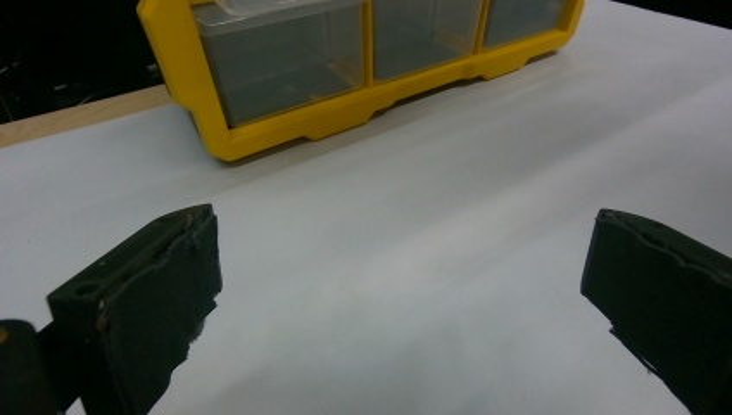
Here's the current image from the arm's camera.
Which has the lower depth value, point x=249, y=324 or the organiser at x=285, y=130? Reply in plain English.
In this photo, of point x=249, y=324 and the organiser at x=285, y=130, the one closer to the camera is point x=249, y=324.
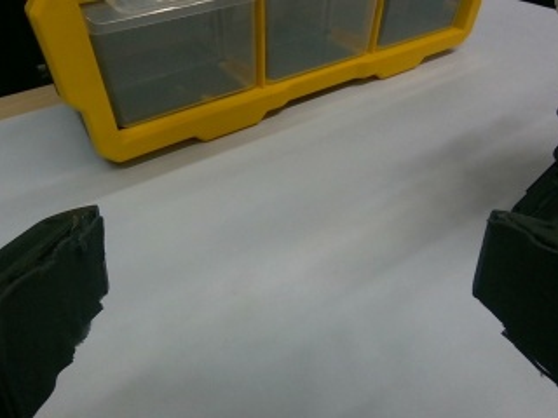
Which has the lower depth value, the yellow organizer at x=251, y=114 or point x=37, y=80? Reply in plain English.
In this photo, of the yellow organizer at x=251, y=114 and point x=37, y=80, the one closer to the camera is the yellow organizer at x=251, y=114.
